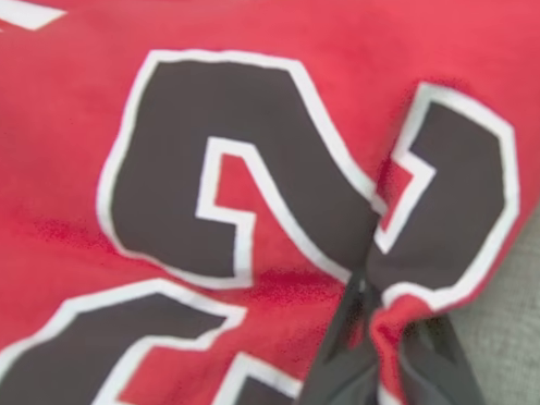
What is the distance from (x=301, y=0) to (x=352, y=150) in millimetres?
39

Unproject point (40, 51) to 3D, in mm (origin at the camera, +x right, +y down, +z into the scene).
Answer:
(-48, -32, 130)

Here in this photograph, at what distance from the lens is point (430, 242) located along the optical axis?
0.08 metres

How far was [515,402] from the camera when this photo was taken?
0.08 meters

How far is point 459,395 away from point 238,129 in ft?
0.19

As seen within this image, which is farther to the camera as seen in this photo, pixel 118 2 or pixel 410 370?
pixel 118 2

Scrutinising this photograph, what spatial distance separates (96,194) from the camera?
0.11 metres

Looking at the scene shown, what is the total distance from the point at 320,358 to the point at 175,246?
0.04m

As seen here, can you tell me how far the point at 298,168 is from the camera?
0.09 m

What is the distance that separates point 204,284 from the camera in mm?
99

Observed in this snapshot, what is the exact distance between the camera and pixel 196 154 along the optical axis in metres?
0.10

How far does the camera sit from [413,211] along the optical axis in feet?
0.27

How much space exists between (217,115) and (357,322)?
0.04 metres

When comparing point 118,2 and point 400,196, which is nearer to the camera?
point 400,196

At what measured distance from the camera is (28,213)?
118 mm

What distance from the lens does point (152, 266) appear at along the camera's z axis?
10.5cm

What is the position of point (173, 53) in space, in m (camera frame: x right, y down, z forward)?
(-0.018, -0.028, 0.111)

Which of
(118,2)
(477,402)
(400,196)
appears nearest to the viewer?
(477,402)

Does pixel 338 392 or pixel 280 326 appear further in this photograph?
pixel 280 326

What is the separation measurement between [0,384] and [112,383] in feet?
0.06

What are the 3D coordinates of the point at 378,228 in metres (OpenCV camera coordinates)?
(0.018, 0.004, 0.086)

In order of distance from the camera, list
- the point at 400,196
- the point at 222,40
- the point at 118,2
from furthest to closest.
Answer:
the point at 118,2
the point at 222,40
the point at 400,196

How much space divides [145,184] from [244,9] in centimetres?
4.2
